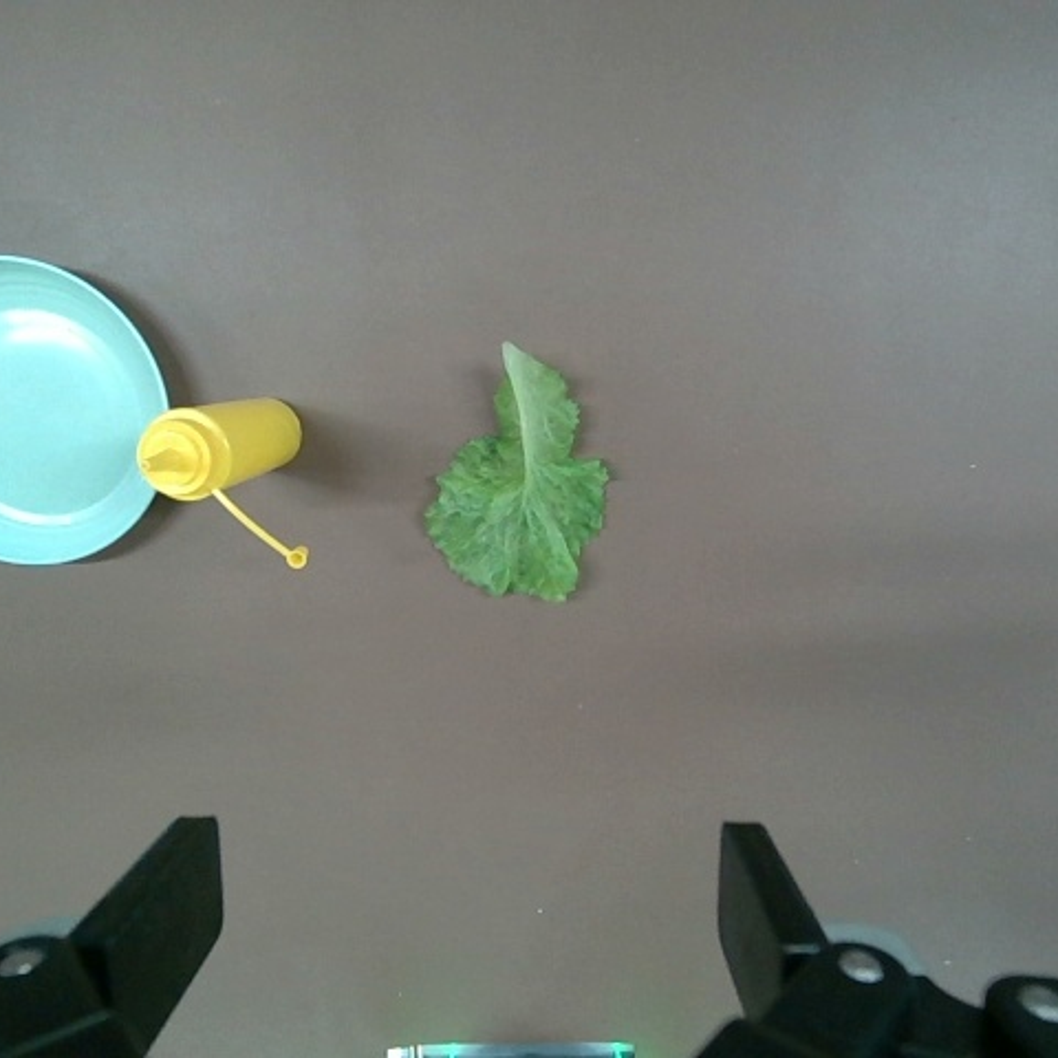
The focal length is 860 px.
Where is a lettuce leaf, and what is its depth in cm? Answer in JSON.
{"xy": [512, 519], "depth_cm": 56.9}
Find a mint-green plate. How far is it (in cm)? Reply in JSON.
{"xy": [12, 386], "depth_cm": 56.3}
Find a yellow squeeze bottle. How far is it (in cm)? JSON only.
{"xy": [199, 452], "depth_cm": 42.7}
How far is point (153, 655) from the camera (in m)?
0.607
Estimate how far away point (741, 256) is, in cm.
54.6
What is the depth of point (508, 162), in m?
0.536
